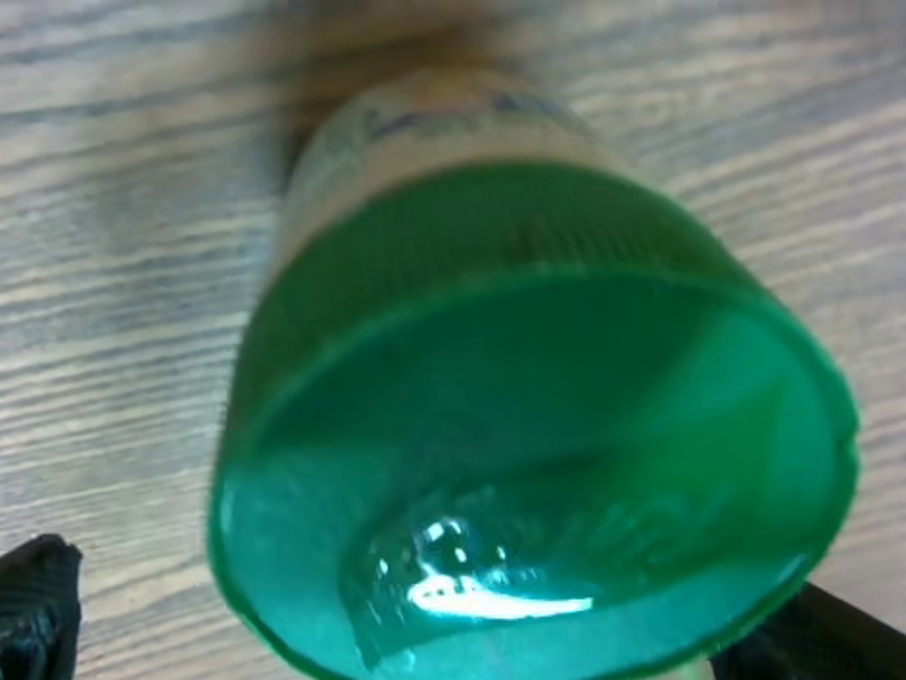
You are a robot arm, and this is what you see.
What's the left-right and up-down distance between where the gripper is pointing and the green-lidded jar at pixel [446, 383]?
0.4 centimeters right, 4.3 centimeters up.
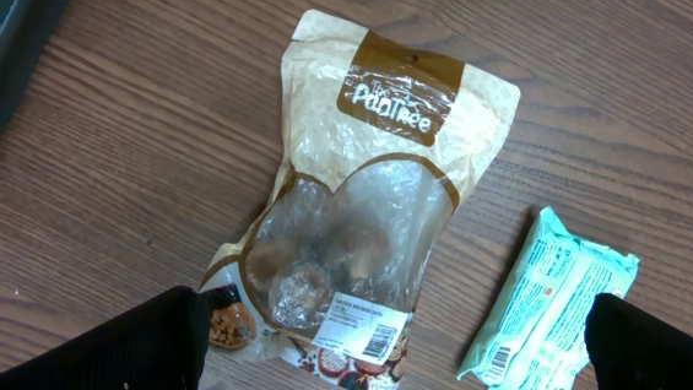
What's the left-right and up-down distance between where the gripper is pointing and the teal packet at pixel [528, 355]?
8.9 centimeters right, 15.4 centimeters down.
